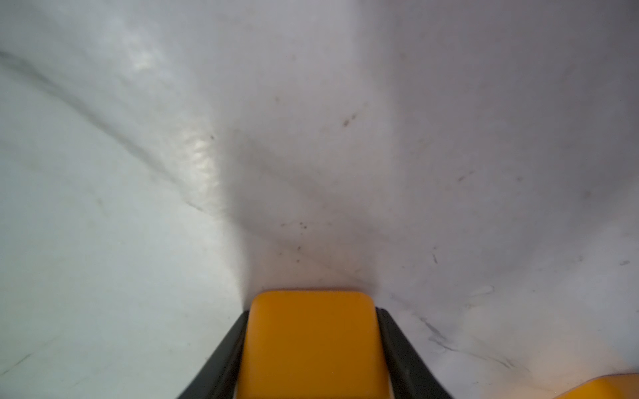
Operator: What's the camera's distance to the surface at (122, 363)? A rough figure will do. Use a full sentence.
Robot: Looking through the camera, the surface at (122, 363) is about 11 cm away.
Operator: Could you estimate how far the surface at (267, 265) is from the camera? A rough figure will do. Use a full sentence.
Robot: The surface at (267, 265) appears at a camera distance of 8 cm.
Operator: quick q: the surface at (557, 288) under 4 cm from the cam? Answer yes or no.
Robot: No.
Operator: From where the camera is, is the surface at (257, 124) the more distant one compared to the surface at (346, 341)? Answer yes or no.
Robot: No.
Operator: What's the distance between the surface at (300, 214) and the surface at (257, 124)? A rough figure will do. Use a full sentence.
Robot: The vector from the surface at (300, 214) to the surface at (257, 124) has a length of 3 cm.
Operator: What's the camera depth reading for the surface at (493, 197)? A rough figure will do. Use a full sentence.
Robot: From the lens, the surface at (493, 197) is about 7 cm away.
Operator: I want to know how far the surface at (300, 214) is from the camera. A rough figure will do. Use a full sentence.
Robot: The surface at (300, 214) appears at a camera distance of 7 cm.
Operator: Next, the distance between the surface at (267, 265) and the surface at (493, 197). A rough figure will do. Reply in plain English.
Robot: Straight-line distance, the surface at (267, 265) to the surface at (493, 197): 8 cm.
